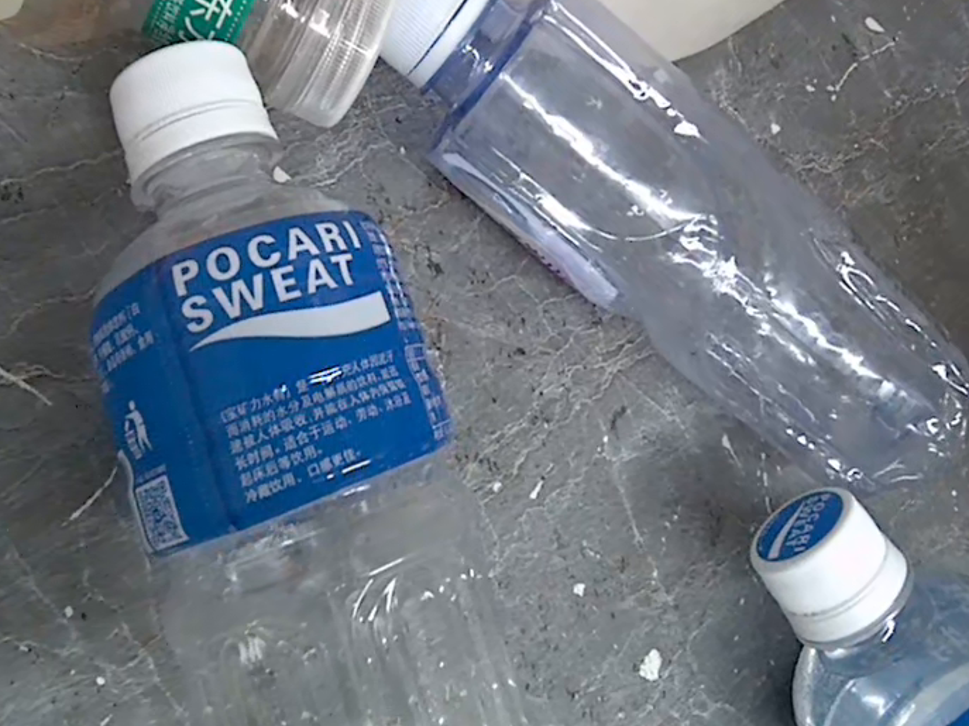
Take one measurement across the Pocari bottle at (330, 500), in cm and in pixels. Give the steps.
Real span: about 5.6 cm
Edge pixels: (151, 554), (451, 465)
Span in pixels = sqrt((451 - 151)^2 + (554 - 465)^2) = 313 px
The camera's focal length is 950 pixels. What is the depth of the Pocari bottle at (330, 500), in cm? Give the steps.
Depth = focal length * real span / span in pixels = 950 * 5.6 / 313 = 17.0 cm
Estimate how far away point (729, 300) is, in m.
0.234
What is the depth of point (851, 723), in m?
0.226
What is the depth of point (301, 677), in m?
0.155
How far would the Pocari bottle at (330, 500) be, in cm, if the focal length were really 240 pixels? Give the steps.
Depth = focal length * real span / span in pixels = 240 * 5.6 / 313 = 4.3 cm
